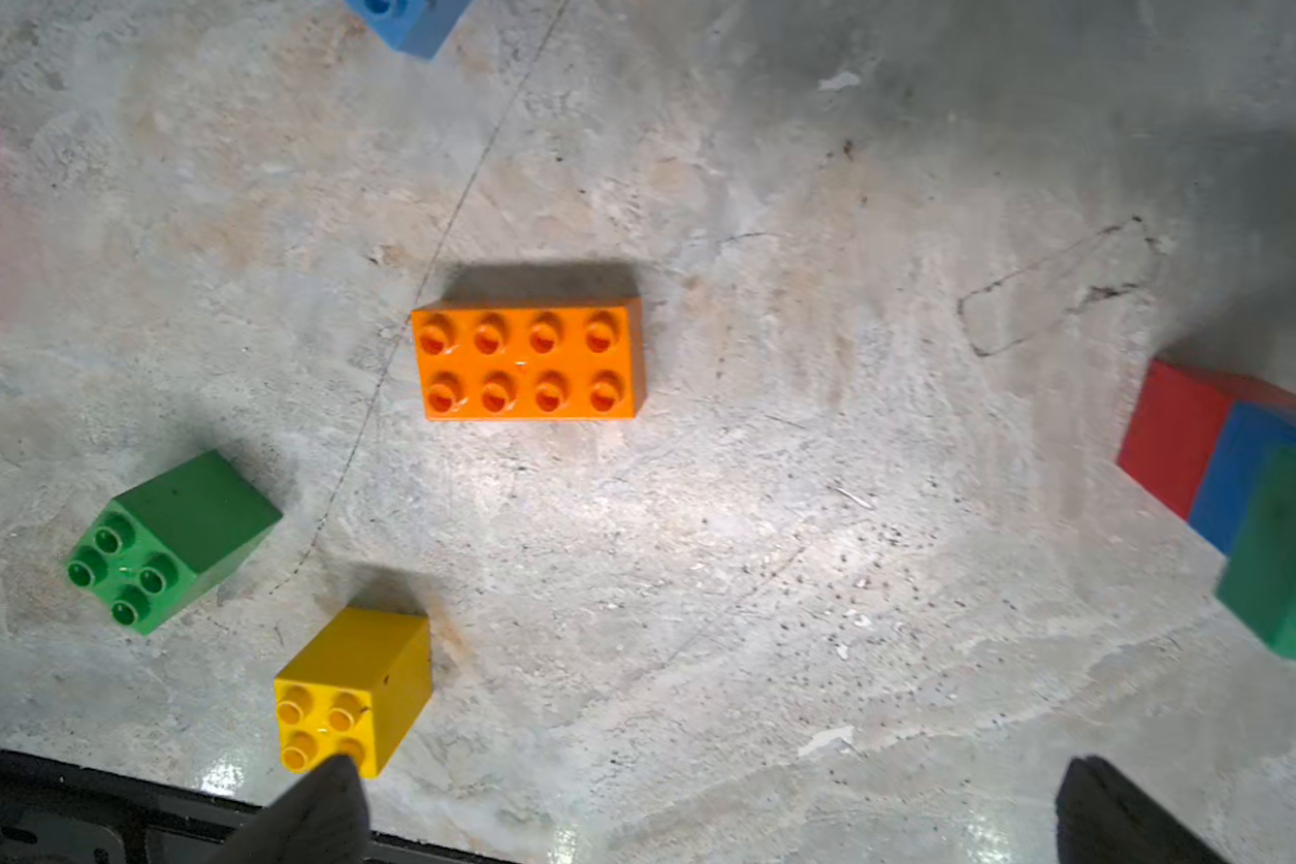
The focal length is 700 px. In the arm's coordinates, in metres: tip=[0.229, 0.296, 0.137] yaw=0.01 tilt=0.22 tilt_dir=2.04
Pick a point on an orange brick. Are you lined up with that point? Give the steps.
Orange brick: at (527, 357)
Where the gripper would land: (749, 454)
Error right in the image ≈ -0.065 m
Error up in the image ≈ 0.033 m
Image right, in the arm's axes = (cos(yaw), sin(yaw)) = (cos(0.01), sin(0.01)) = (1.000, 0.010)
Image up, in the arm's axes = (-sin(yaw), cos(yaw)) = (-0.010, 1.000)
Move = error right × image right + error up × image up = -0.065 × (1.000, 0.010) + 0.033 × (-0.010, 1.000) = (-0.065, 0.032) m
New position = tip + move = (0.229, 0.296) + (-0.065, 0.032) = (0.164, 0.328) m
Distance to move = √((-0.065)² + 0.032²) = 0.072 m
Lined up (within 0.02 m)? 0.072 ≥ 0.02, so no
